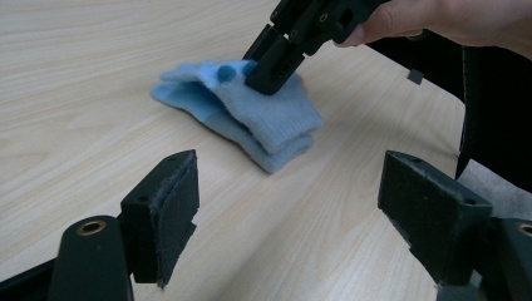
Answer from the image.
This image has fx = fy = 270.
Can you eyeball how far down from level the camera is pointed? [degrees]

roughly 44°

